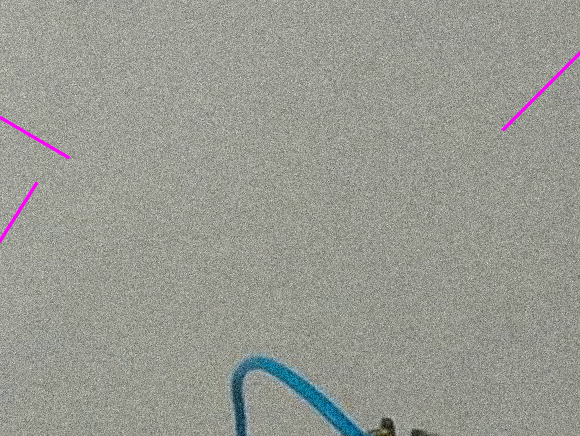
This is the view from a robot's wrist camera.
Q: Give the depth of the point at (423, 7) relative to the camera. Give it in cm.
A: 27.5 cm.
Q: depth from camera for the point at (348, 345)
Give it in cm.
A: 34.5 cm.
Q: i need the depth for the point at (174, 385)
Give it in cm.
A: 37.7 cm.
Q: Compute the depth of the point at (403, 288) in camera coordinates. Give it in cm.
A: 32.5 cm.
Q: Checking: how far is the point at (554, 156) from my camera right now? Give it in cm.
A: 28.5 cm.
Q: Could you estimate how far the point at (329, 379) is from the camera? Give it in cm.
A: 35.6 cm.
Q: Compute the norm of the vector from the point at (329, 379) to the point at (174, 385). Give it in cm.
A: 6.9 cm.
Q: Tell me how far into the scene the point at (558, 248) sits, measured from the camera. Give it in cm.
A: 30.2 cm.
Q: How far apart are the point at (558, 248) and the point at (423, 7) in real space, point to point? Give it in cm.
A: 9.6 cm.
